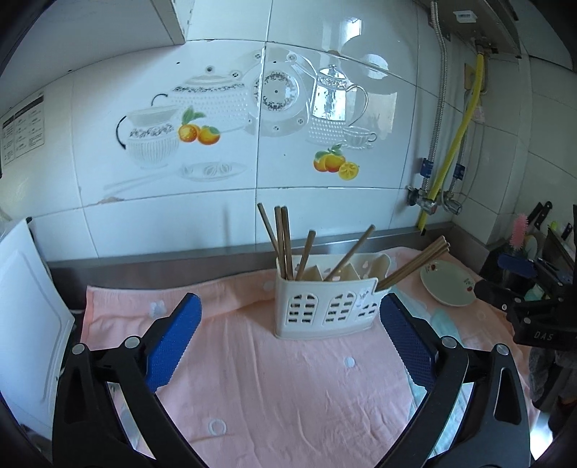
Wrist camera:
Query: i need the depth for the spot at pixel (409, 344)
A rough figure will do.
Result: Roughly 75 mm.
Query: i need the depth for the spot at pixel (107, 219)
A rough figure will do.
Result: Roughly 293 mm.
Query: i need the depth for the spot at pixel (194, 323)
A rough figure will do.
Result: Roughly 101 mm.
